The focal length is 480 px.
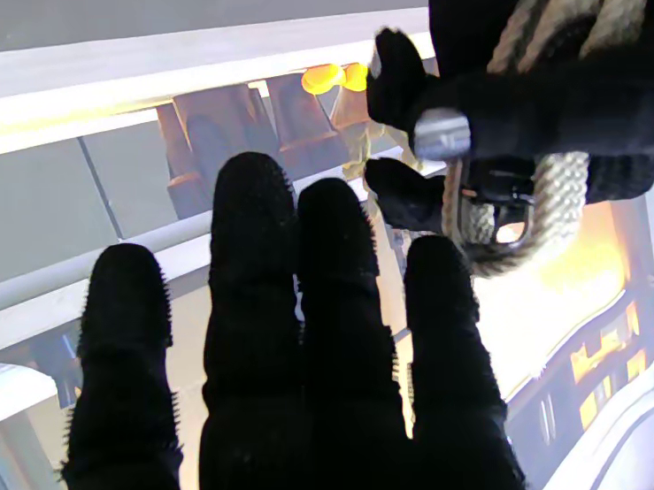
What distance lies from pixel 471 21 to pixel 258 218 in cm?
10.7

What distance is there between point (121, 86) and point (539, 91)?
0.37 metres

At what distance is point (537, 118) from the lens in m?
0.12

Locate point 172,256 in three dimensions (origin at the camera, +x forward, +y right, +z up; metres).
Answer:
(0.421, -0.133, -0.010)

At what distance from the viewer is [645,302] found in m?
0.95

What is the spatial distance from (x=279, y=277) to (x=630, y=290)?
40.26 inches

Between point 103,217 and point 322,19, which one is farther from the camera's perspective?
point 322,19

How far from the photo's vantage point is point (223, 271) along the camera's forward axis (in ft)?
0.30

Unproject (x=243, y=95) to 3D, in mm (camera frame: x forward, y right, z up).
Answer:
(462, -78, 141)

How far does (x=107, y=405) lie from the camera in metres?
0.09

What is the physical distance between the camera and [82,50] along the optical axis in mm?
387

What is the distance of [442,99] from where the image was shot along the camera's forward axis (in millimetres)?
126

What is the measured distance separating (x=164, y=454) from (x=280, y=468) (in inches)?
1.11

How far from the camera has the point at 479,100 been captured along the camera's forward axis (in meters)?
0.12

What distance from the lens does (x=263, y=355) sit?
88 millimetres

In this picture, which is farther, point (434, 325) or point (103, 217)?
point (103, 217)

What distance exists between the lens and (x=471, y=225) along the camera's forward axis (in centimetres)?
15.8

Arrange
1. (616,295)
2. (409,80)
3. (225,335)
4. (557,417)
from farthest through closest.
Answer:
(616,295), (557,417), (409,80), (225,335)

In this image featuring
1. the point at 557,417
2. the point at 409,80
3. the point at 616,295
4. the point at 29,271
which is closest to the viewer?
the point at 409,80

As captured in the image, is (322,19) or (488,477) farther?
(322,19)

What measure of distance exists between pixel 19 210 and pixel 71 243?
1.62 inches

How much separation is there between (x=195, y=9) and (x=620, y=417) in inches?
37.97

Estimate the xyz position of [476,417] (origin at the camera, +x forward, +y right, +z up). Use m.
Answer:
(0.107, 0.034, -0.039)
